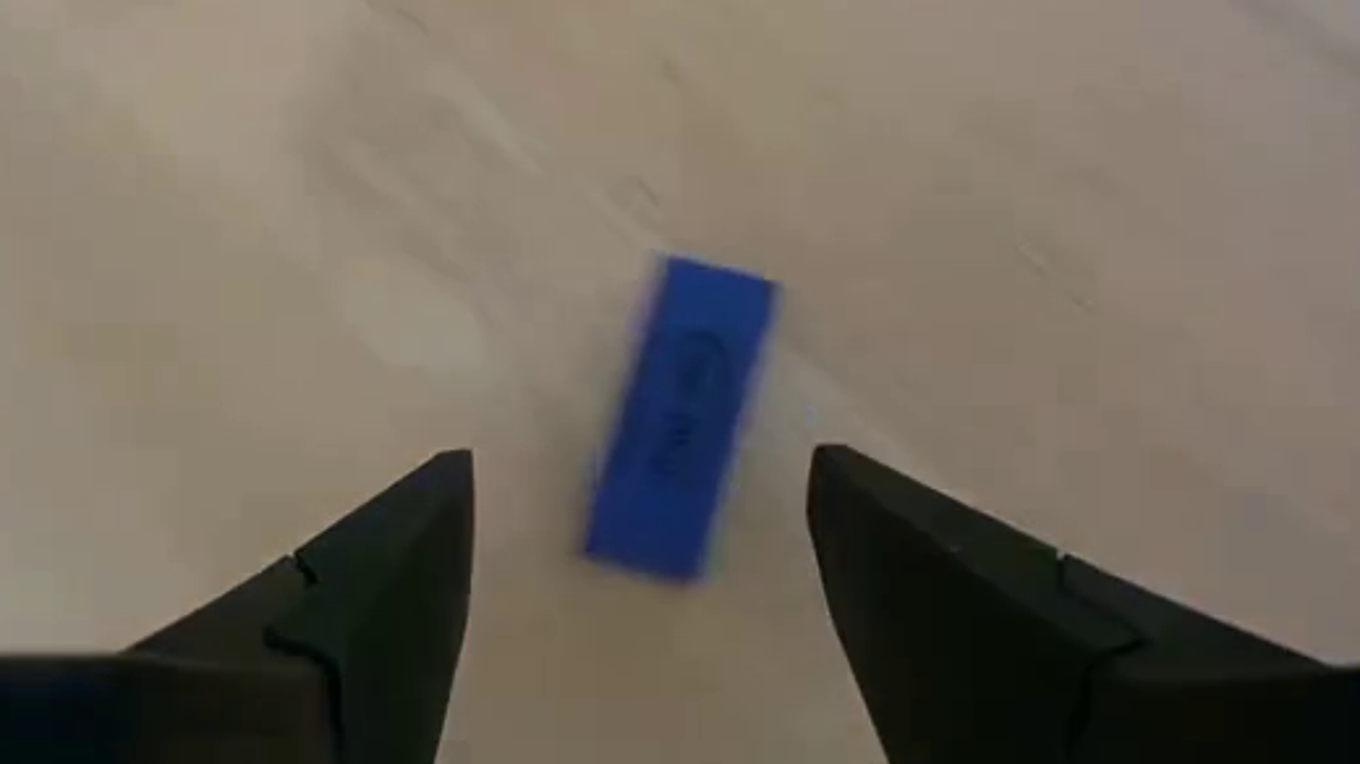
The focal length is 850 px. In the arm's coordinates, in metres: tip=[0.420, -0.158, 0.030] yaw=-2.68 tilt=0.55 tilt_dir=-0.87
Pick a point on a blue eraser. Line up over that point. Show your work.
Blue eraser: at (678, 414)
Spot straight below the gripper: (647, 482)
Error right in the image ≈ 0.006 m
Error up in the image ≈ 0.012 m
Image right, in the arm's axes = (cos(yaw), sin(yaw)) = (cos(-2.68), sin(-2.68)) = (-0.895, -0.445)
Image up, in the arm's axes = (-sin(yaw), cos(yaw)) = (0.445, -0.895)
Move = error right * image right + error up * image up = 0.006 * (-0.895, -0.445) + 0.012 * (0.445, -0.895) = (0.000, -0.013) m
New position = tip + move = (0.420, -0.158) + (0.000, -0.013) = (0.420, -0.171) m
Distance to move = sqrt(0.000^2 + (-0.013)^2) = 0.013 m
Lined up already (within 0.02 m)? 0.013 < 0.02, so yes
